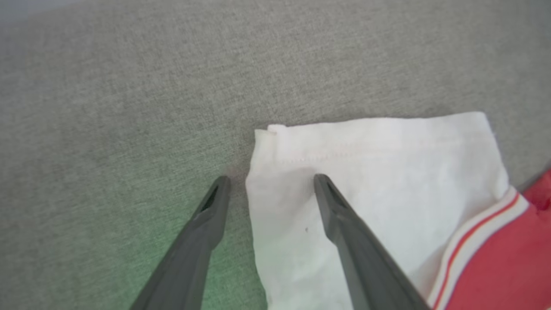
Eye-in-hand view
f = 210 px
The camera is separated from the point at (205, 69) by 137 mm.
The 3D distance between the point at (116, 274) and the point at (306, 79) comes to 162 mm.
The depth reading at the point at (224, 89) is 137 mm.
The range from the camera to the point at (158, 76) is 133 mm.
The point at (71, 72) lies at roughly 126 mm from the camera.
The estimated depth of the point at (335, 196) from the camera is 88 mm.
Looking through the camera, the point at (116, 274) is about 112 mm away.
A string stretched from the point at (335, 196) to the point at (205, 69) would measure 111 mm.
